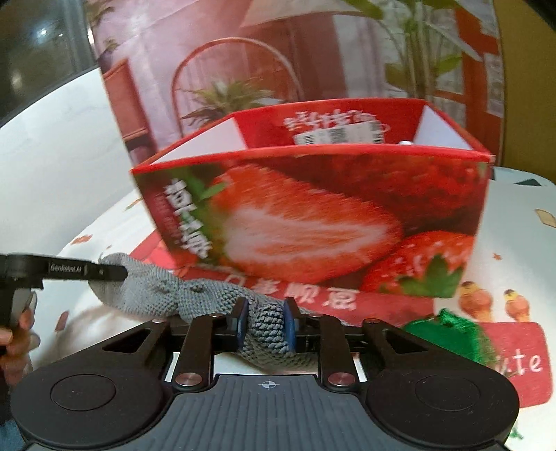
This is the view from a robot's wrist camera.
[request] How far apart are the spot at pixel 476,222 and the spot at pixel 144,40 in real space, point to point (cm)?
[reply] ~90 centimeters
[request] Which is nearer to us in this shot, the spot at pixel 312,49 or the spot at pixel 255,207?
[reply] the spot at pixel 255,207
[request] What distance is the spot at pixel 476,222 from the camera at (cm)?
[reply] ~13 centimeters
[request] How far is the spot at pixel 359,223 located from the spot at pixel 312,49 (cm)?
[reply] ~51 centimeters
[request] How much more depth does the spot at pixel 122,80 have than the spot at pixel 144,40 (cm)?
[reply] ~12 centimeters
